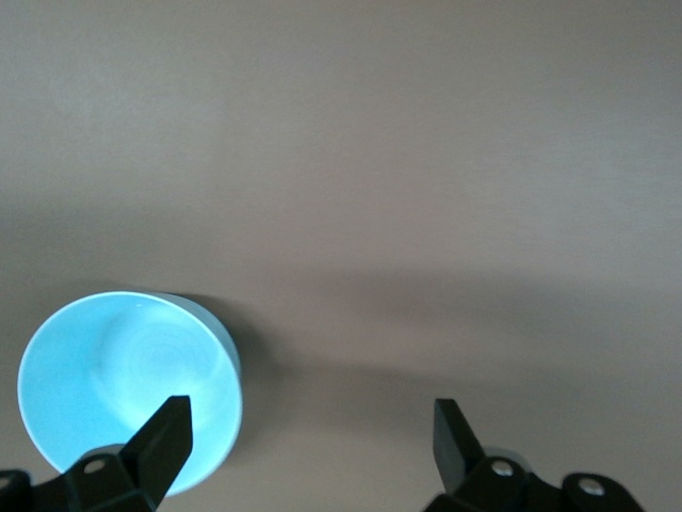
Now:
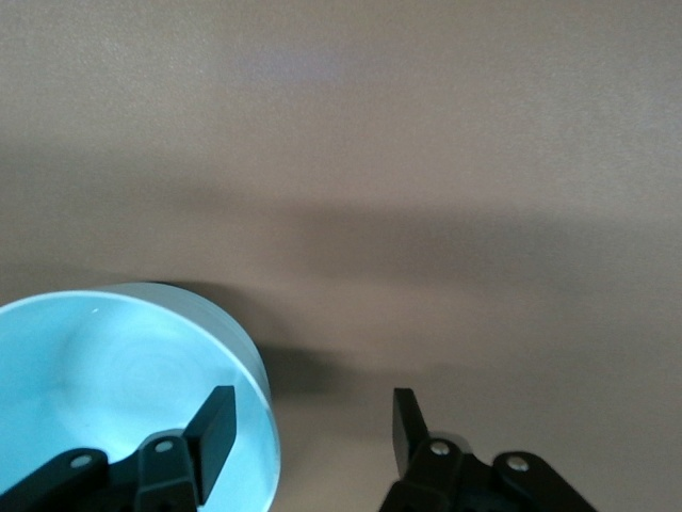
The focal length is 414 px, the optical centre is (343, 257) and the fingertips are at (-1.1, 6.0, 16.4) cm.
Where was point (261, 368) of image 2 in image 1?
[237, 359]
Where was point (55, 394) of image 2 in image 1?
[93, 371]
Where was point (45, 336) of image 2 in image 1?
[91, 328]
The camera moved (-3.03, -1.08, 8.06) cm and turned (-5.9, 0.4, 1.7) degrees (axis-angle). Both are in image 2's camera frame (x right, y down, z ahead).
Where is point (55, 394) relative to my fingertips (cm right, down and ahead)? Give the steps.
In image 1: (93, 371)
Lens distortion: small
Without the rotation = (93, 371) rotated by (5.9, -0.4, -1.7) degrees = (98, 334)
Parallax in y = 334 - 394 = -60 px
Pixels from centre = 334 - 257 = 77 px
Depth = (focal length × move down - pixels from centre × move ahead) / parallax = (414 × (-1.08) - 77 × 8.06) / (-60) = (-447.12 - 620.62) / (-60) = -1067.74 / (-60) = 17.8 cm
Right of the camera = (x - centre x) × depth / focal length = (55 - 343) × 17.8 / 414 = -12.4 cm
Down from the camera = (y - centre y) × depth / focal length = (394 - 257) × 17.8 / 414 = 5.9 cm
Offset = (right, down, depth) - fingertips = (-12.4, 5.9, 17.8) - (-1.1, 6.0, 16.4) = (-11.3, -0.1, 1.4) cm
Between the fingers? no
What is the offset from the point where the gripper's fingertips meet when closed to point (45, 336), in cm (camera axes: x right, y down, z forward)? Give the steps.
In image 1: (91, 328)
Lens distortion: small
Without the rotation = (91, 328) rotated by (5.9, -0.4, -1.7) degrees = (92, 292)
Parallax in x = 92 - 45 = 47 px
Pixels from centre = 92 - 343 = -251 px
Depth = (focal length × move right - pixels from centre × move ahead) / parallax = (414 × (-3.03) - (-251) × 8.06) / 47 = (-1254.42 - (-2023.06)) / 47 = 768.64 / 47 = 16.4 cm
Right of the camera ≈ -12.0 cm
Down from the camera ≈ 3.2 cm
Offset = (right, down, depth) - fingertips = (-12.0, 3.2, 16.4) - (-1.1, 6.0, 16.4) = (-10.9, -2.8, 0.0) cm
Between the fingers? no
